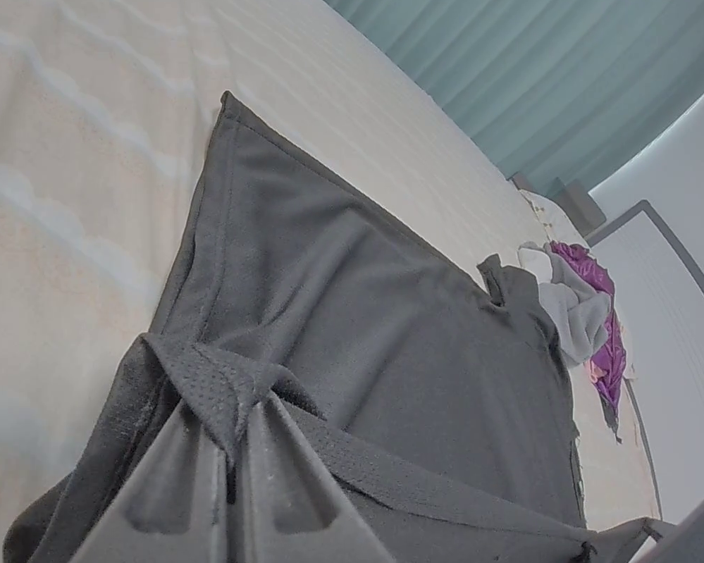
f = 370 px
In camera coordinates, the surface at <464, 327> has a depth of 13.8 inches.
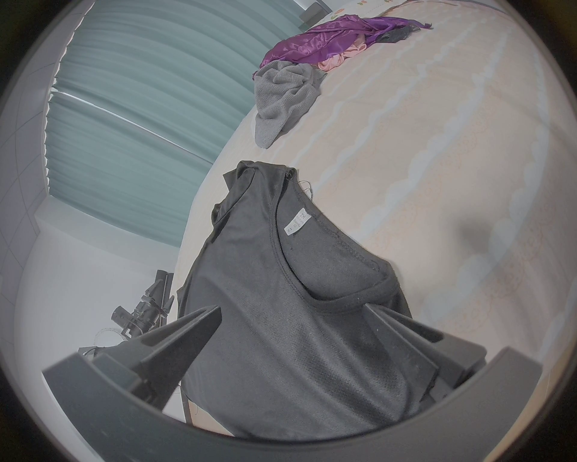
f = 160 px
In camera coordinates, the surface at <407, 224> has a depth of 3.7 inches.
